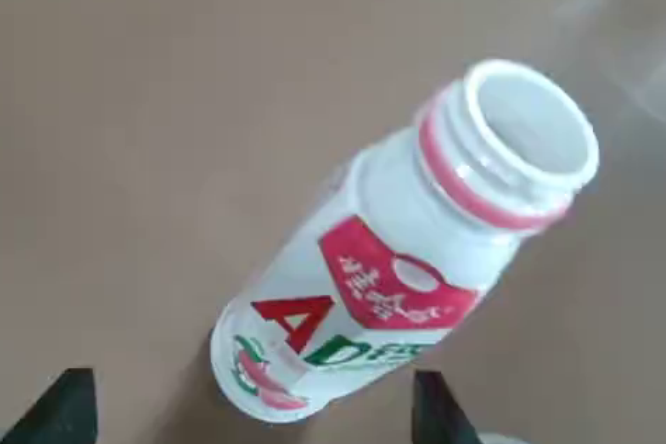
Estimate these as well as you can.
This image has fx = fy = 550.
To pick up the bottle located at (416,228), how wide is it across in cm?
5.6
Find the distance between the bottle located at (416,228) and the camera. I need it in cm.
14.2
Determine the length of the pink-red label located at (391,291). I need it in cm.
4.5
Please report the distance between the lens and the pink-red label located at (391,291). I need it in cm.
15.3
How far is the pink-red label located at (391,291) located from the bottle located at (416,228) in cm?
2.2
